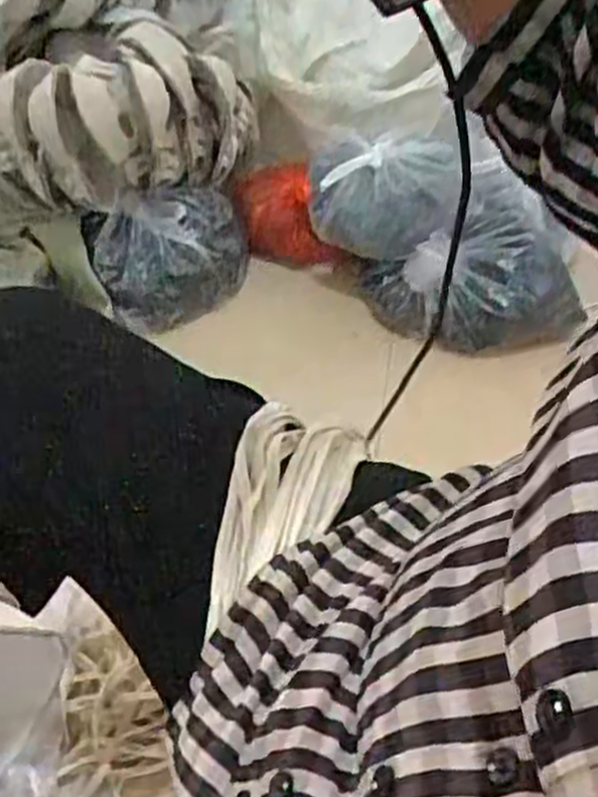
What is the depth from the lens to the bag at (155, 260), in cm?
111.7
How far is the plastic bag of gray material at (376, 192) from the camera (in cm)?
111.1
